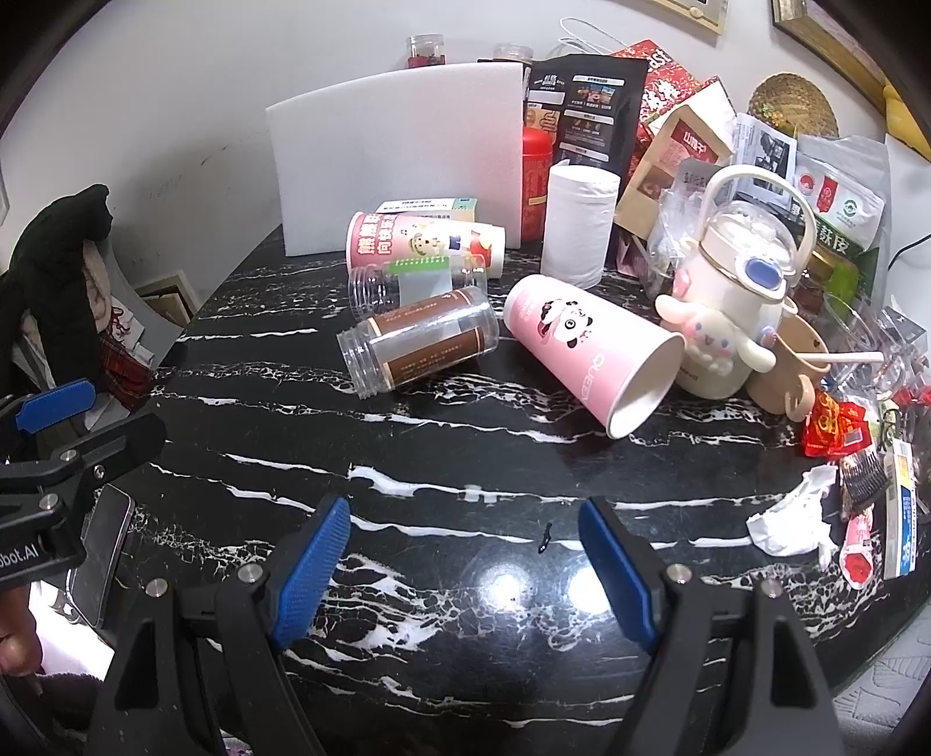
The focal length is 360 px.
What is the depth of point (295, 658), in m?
0.164
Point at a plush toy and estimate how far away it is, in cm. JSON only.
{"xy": [713, 339], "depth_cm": 20.7}
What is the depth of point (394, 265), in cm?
31.3
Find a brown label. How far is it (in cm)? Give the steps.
Pixel: (466, 345)
Opposite edges: (388, 376), (483, 337)
Apparent span = sqrt((483 - 388)^2 + (376 - 337)^2) = 103 px
Real span: about 8.0 cm
Depth = focal length * real span / apparent span = 360 * 8.0 / 103 = 28.0 cm
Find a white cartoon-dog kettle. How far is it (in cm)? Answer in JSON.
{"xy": [728, 303], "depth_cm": 19.4}
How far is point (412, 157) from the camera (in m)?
0.360
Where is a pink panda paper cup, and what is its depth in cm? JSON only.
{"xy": [618, 363], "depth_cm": 20.6}
